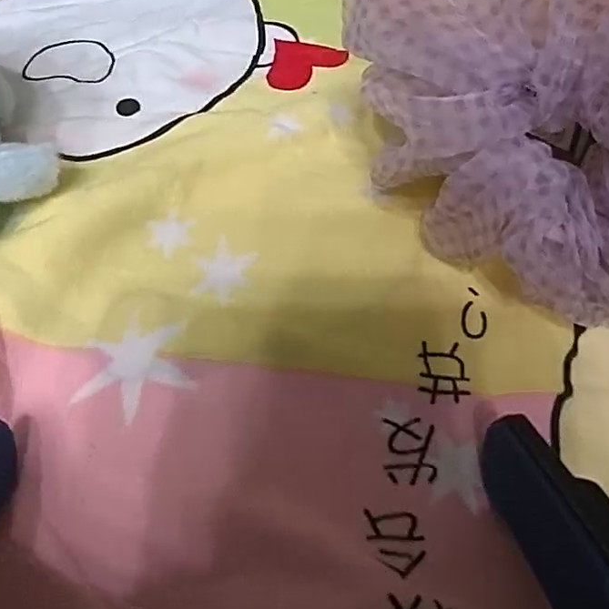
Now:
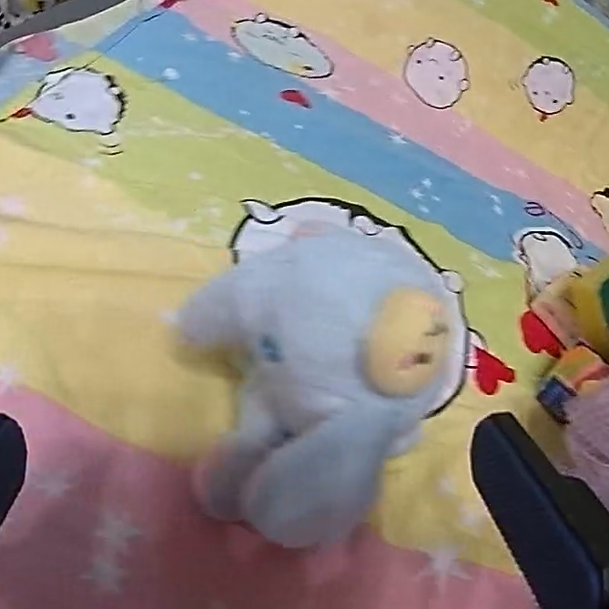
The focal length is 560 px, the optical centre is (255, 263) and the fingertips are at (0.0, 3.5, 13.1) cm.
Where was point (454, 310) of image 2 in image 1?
[237, 9]
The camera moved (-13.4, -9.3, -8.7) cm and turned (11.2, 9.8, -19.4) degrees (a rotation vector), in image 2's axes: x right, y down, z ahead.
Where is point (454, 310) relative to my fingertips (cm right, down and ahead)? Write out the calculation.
Same point in image 1: (237, 9)
Lens distortion: large, but it has little effect on this depth
Without the rotation = (237, 9) rotated by (-11.2, -9.8, 19.4) degrees = (209, 121)
Disparity in x = 209 - 454 = -245 px
Pixels from centre = 209 - 255 = -46 px
Depth = (focal length * move right - pixels from centre * move ahead) / disparity = (560 * (-13.4) - (-46) * (-8.7)) / (-245) = (-7504 - 400.2) / (-245) = -7904.2 / (-245) = 32.3 cm
Right of the camera ~ 12.0 cm
Down from the camera ~ 2.8 cm
From the fingertips = (right, down, depth) - fingertips = (12.0, 2.8, 32.3) - (0.0, 3.5, 13.1) = (12.0, -0.7, 19.2) cm
Between the fingers? no
